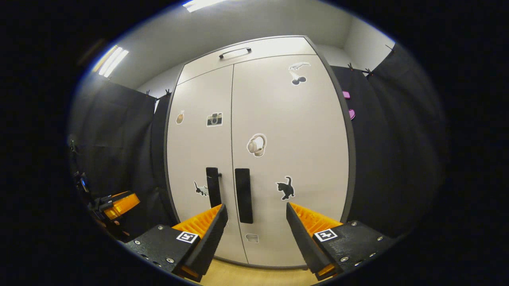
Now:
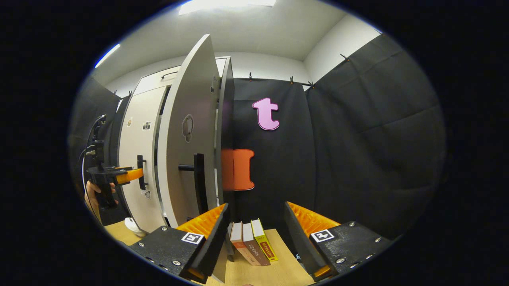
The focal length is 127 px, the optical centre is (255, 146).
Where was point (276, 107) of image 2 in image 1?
[348, 95]
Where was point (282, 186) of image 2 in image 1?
[361, 184]
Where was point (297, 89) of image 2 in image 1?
[360, 76]
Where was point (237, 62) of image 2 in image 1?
hidden
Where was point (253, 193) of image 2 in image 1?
hidden
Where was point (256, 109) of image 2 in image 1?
hidden
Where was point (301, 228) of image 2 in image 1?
on the gripper
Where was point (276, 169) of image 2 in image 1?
[357, 165]
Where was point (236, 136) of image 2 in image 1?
hidden
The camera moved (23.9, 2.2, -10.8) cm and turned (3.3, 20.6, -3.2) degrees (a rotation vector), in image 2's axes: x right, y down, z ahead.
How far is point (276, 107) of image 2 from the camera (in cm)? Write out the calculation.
Match in image 1: (348, 95)
Lens distortion: too large to triangulate
Depth: about 98.2 cm
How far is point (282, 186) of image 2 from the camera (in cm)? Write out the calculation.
Match in image 1: (361, 184)
Lens distortion: too large to triangulate
Depth: about 89.1 cm
